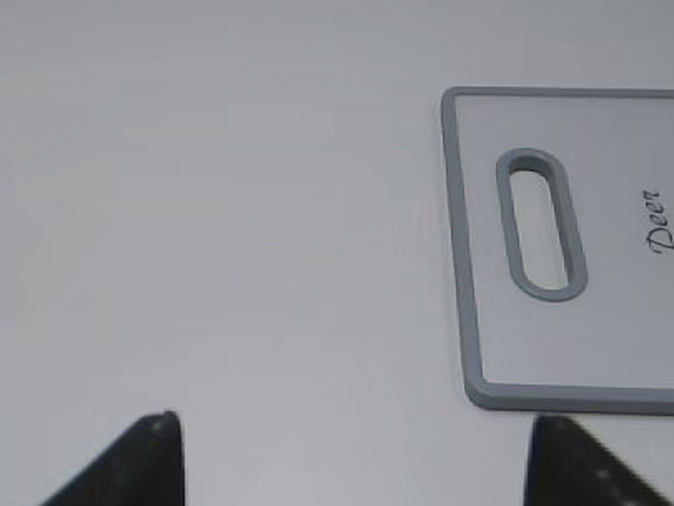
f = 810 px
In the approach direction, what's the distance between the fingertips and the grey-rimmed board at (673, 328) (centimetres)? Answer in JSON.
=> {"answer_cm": 26.4}
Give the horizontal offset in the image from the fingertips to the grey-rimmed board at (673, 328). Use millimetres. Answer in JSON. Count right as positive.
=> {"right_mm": 160}
